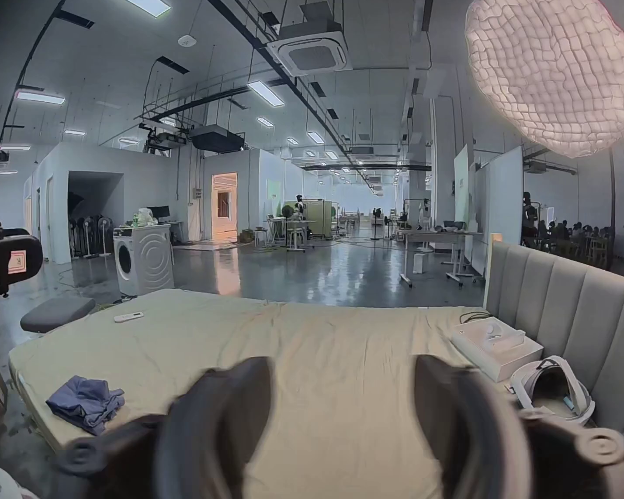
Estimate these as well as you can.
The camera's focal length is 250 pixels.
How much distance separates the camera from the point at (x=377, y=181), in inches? 263.9 in.
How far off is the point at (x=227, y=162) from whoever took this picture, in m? 7.233 m.
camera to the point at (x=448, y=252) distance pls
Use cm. 536.7 cm.
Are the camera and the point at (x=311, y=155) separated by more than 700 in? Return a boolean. False
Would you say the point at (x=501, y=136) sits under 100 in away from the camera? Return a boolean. False
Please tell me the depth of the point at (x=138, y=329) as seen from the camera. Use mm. 888 mm.
